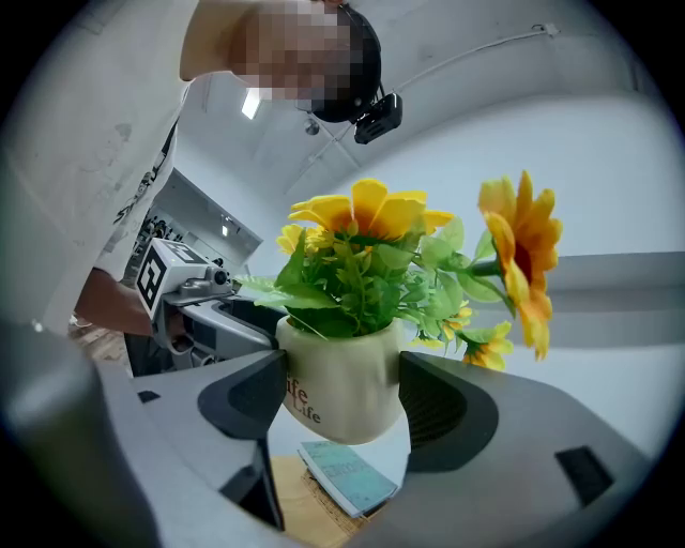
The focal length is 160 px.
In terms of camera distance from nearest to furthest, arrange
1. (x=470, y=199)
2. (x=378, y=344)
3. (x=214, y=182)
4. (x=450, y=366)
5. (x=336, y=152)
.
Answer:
(x=450, y=366), (x=378, y=344), (x=470, y=199), (x=336, y=152), (x=214, y=182)

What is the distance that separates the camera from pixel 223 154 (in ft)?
6.83

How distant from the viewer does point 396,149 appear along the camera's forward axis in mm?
1331

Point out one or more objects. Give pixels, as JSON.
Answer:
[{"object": "woven mat", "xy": [322, 502]}]

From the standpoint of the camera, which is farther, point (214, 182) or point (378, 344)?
point (214, 182)

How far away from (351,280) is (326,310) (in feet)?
0.07

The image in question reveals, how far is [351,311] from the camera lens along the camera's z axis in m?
0.09

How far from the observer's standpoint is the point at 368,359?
0.08 metres

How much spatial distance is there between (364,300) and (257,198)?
10.229ft

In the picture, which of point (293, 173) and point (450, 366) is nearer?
point (450, 366)

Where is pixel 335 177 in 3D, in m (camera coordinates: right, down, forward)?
(-0.095, -1.297, 2.047)

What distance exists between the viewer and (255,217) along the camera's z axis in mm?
2492

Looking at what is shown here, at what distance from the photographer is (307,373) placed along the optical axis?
8.2 cm

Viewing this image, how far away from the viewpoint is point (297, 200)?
274.3 cm

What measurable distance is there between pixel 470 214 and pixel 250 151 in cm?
330.3

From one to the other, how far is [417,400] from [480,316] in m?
0.48

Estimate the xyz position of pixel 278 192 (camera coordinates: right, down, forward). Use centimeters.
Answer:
(-117.7, -146.9, 272.0)

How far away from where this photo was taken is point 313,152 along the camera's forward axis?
6.438 feet
